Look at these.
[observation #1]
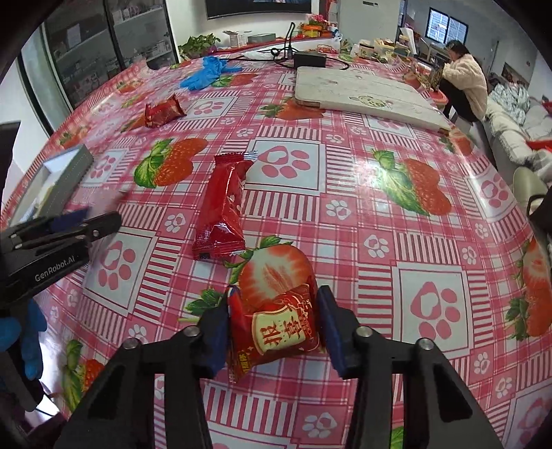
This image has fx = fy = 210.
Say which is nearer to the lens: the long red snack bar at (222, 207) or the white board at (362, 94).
Looks like the long red snack bar.
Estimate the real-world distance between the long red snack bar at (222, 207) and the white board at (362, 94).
Just about 27.0 cm.
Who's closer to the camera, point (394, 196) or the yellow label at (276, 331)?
The yellow label at (276, 331) is closer.
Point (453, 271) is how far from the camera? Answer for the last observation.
Roughly 12.3 cm.
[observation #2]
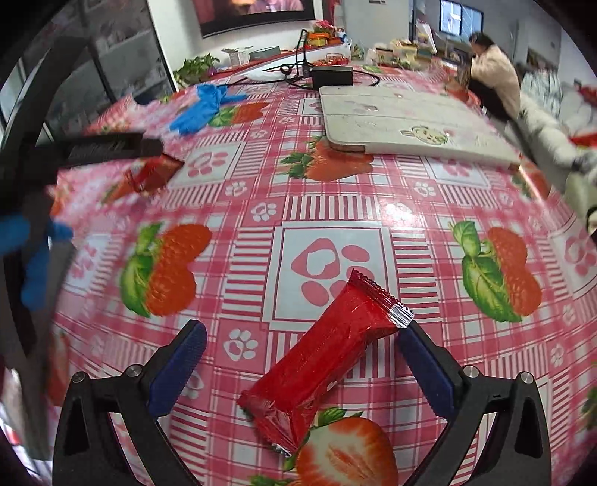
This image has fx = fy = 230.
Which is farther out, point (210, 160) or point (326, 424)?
Point (210, 160) is further.
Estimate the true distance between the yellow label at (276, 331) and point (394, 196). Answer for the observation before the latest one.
approx 14.3 cm
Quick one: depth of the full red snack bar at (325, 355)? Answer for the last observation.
Estimated at 9.3 cm.
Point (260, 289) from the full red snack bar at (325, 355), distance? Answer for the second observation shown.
That's roughly 5.4 cm.
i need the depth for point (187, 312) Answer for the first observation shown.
Estimated at 12.1 cm.
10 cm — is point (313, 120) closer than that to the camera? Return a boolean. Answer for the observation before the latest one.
False
